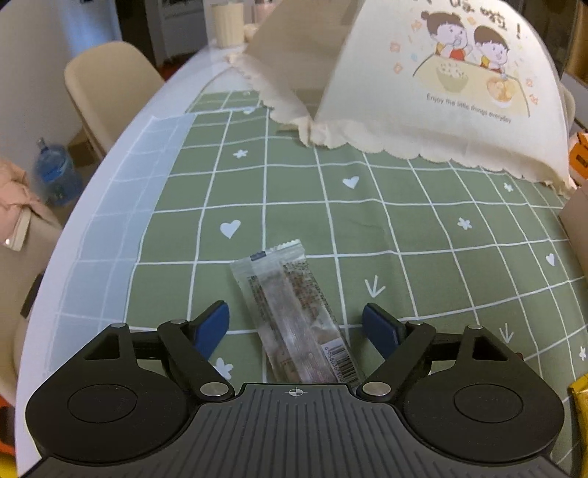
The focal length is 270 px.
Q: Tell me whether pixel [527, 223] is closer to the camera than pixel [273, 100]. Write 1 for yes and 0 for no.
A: 1
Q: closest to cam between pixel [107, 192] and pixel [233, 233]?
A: pixel [233, 233]
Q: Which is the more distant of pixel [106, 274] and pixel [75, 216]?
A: pixel [75, 216]
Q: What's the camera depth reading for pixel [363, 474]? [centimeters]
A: 3
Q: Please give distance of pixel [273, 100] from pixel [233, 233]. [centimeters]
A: 23
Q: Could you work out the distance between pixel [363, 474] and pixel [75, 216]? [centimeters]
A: 30
